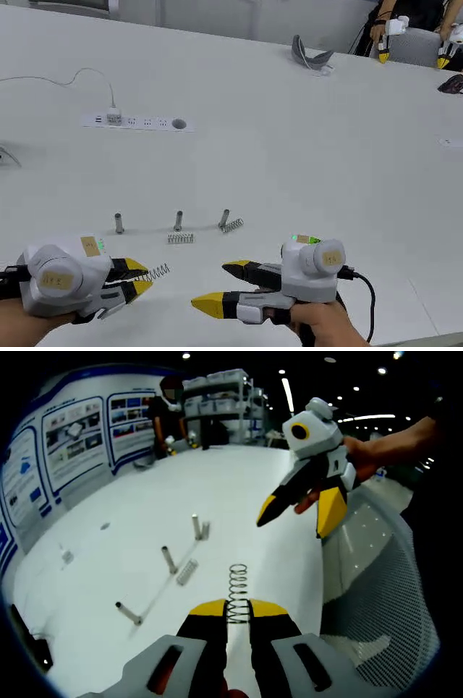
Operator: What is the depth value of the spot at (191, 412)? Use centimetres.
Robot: Roughly 208.9 centimeters from the viewpoint.
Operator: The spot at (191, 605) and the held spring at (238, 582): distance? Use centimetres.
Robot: Somewhere around 8.4 centimeters.
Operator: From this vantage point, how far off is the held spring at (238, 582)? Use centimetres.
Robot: It's about 23.9 centimeters away.
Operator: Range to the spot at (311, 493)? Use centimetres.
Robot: Approximately 20.7 centimeters.
